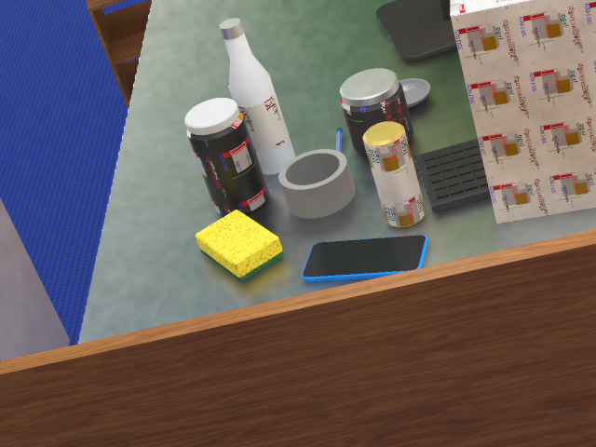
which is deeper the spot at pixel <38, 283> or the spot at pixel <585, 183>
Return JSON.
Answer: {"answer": "spot at pixel <38, 283>"}
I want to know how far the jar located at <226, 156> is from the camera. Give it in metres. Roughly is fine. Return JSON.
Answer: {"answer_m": 1.7}
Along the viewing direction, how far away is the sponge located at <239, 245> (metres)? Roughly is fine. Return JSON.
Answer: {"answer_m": 1.6}
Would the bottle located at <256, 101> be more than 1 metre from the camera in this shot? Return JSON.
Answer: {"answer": true}
